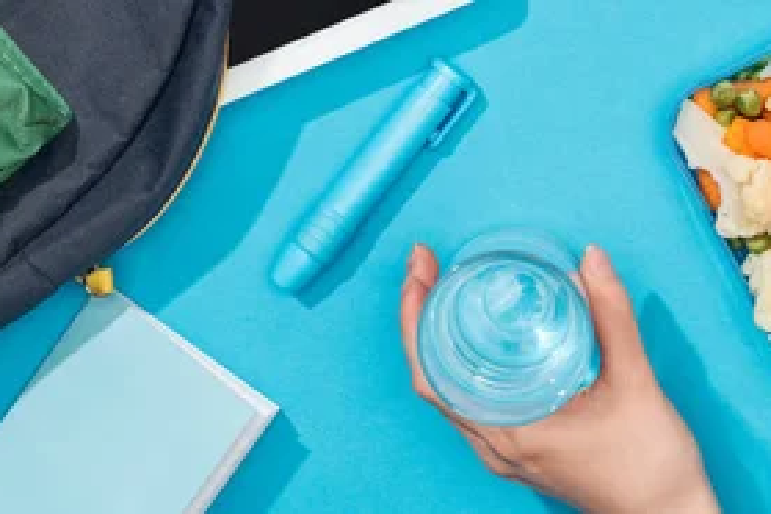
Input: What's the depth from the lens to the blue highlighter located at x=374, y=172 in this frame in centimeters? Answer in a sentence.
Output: The depth is 80.4 cm.
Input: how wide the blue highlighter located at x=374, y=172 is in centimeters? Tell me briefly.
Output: Approximately 1.8 cm.
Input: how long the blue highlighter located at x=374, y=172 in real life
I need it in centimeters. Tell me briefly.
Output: Best guess, 10.7 cm.
